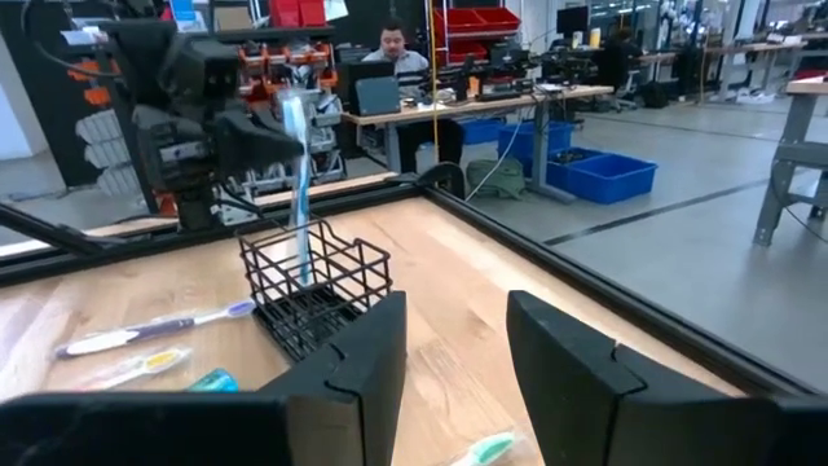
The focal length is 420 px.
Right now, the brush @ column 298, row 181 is 29.8 cm from the gripper tips.
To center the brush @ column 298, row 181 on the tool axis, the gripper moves 11.7 cm left and 3.2 cm down.
